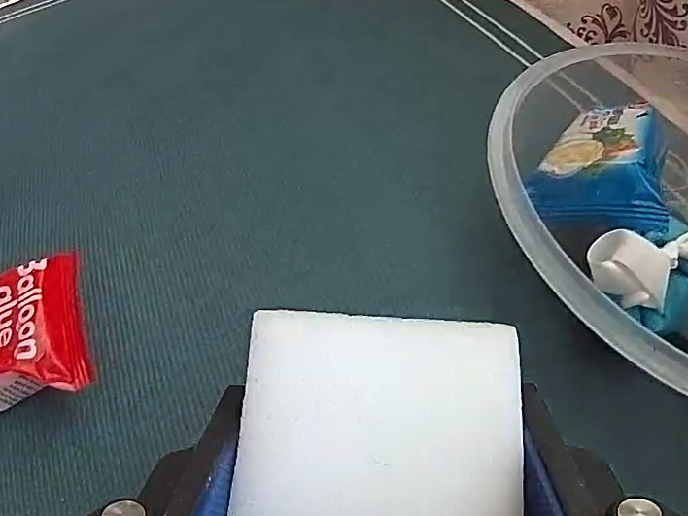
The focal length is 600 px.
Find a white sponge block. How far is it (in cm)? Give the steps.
Pixel: (379, 443)
Edge pixels: (240, 434), (521, 440)
Apparent size = √((521 - 240)² + (440 - 434)²) = 281 px
Real size ≈ 4.9 cm
Distance from the camera = focal length · real size / apparent size = 600 · 4.9 / 281 = 10.5 cm
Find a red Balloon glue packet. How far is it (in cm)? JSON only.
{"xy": [12, 338], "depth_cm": 17.3}
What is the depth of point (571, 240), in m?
0.215
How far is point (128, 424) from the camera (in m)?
0.182
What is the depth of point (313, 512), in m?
0.090
